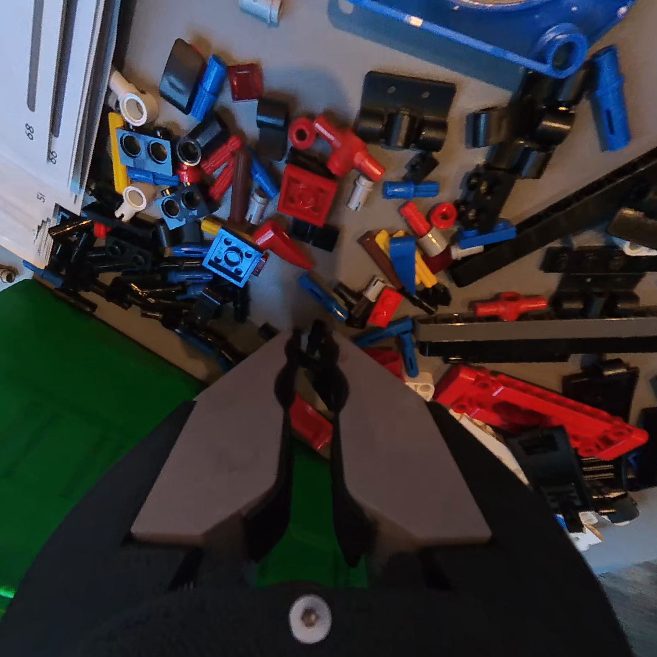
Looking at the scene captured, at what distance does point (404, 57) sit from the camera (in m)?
0.103

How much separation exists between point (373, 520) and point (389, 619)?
18mm

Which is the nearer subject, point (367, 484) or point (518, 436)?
point (367, 484)

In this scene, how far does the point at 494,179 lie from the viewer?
11.4 centimetres

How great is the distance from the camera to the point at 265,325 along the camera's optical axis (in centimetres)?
15.4

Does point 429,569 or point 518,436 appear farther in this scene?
point 518,436

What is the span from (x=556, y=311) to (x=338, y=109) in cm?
10.1

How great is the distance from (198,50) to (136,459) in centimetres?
10.7

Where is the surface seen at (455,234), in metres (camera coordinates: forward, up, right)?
(0.127, 0.030, 0.042)

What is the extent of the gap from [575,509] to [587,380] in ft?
0.302

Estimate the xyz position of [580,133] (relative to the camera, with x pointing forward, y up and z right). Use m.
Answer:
(0.109, 0.052, 0.069)

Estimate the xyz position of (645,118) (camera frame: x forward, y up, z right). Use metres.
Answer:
(0.106, 0.054, 0.084)

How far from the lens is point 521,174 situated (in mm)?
110

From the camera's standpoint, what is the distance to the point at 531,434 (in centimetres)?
14.8

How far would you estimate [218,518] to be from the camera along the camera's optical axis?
0.062 m

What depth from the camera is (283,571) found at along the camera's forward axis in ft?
0.445

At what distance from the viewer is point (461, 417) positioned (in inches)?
6.62

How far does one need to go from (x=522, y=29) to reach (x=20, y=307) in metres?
0.180

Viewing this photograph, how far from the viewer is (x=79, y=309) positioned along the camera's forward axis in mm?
154

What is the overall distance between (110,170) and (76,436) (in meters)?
0.090
